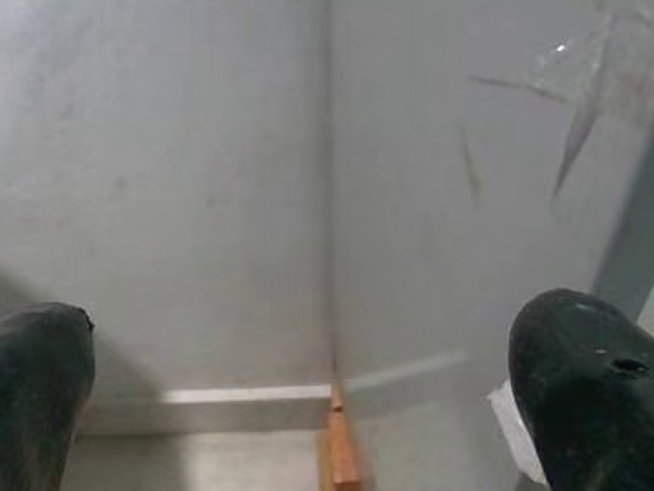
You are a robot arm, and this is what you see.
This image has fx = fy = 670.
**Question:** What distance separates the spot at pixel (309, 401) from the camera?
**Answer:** The camera is 35.8 in from the spot at pixel (309, 401).

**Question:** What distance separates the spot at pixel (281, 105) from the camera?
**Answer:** The camera is 25.2 in from the spot at pixel (281, 105).

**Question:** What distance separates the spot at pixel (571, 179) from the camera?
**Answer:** The camera is 7.5 in from the spot at pixel (571, 179).

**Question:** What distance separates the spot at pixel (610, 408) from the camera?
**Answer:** The camera is 3.0 in from the spot at pixel (610, 408).

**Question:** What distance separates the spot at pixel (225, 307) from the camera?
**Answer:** The camera is 31.5 in from the spot at pixel (225, 307).

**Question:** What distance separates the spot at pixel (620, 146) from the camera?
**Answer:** The camera is 6.6 in from the spot at pixel (620, 146).

